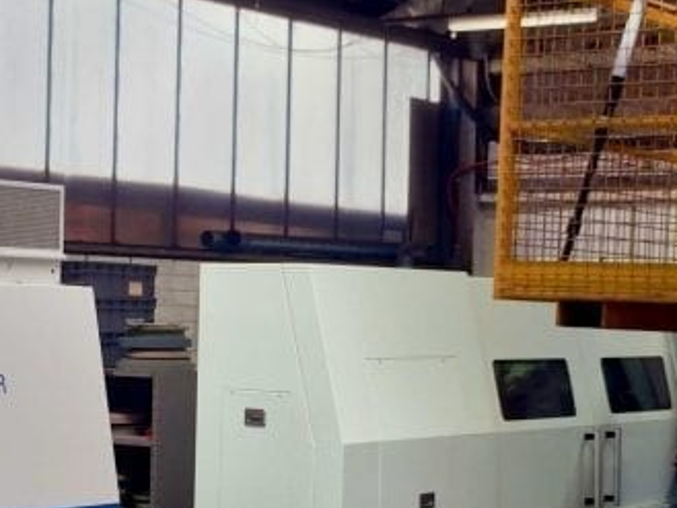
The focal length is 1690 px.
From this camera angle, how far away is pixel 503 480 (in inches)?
273

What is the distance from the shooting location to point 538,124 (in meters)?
3.69

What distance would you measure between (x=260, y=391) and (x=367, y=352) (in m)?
0.43

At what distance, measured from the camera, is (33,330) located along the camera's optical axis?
494 centimetres

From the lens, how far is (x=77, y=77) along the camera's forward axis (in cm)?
1122

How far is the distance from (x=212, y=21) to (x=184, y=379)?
6050mm

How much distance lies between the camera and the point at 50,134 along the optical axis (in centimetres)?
1105

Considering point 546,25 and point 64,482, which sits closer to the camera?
point 546,25

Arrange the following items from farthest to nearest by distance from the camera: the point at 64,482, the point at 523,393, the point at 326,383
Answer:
the point at 523,393, the point at 326,383, the point at 64,482

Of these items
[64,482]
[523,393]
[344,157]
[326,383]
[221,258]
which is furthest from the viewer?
[344,157]

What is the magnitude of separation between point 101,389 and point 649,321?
186 centimetres

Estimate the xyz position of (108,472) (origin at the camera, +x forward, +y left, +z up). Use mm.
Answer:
(5106, 703, -665)

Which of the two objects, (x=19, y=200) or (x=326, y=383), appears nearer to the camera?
(x=19, y=200)

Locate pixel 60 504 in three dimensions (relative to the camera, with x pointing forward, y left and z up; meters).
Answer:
(4.91, 0.82, -0.74)

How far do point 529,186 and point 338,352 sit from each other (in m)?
2.55

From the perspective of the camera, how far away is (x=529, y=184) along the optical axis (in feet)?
12.4

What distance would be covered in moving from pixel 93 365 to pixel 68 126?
20.7ft

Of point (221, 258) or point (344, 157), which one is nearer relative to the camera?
point (221, 258)

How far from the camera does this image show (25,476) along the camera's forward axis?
4816mm

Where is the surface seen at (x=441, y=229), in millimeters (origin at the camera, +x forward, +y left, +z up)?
(14315, -866, 208)

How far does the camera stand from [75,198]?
11.3m

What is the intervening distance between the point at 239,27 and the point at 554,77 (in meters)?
8.94

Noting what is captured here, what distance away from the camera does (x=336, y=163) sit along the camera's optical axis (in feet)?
44.9
